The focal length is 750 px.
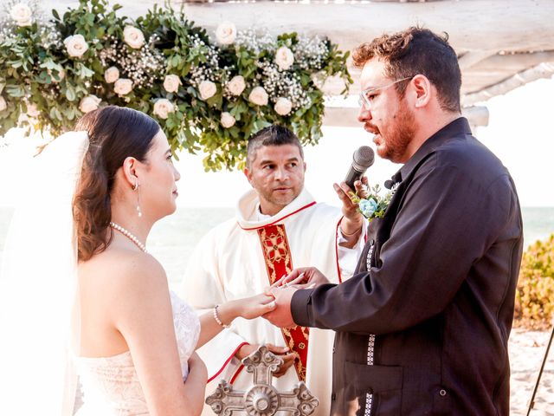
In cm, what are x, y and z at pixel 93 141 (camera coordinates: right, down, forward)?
(-64, -23, 261)

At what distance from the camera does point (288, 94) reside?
15.0 feet

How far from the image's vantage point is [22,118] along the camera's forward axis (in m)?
4.37

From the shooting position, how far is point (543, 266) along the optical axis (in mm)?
10586

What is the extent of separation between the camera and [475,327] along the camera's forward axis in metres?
2.46

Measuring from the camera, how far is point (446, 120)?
2.65 metres

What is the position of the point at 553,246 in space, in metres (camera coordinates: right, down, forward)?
(3.94, 0.55, 10.66)

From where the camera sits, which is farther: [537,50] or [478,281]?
[537,50]

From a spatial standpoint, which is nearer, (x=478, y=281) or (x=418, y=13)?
(x=478, y=281)

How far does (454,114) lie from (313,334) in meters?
1.77

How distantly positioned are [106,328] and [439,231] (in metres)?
1.11

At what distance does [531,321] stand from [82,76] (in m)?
9.34

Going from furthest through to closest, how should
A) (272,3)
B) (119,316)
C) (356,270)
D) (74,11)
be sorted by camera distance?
(272,3) → (74,11) → (356,270) → (119,316)

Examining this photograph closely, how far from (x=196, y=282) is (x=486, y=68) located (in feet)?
12.0

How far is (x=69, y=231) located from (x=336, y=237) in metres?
1.82

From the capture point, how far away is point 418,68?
2639mm

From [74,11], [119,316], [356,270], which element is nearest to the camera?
[119,316]

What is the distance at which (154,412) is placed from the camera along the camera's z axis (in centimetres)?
237

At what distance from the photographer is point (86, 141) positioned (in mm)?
2590

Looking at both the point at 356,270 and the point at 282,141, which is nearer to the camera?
the point at 356,270

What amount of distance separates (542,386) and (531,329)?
360 cm

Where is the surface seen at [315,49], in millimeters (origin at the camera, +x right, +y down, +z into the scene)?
(245, -1004, 4754)

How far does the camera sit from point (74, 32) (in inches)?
167
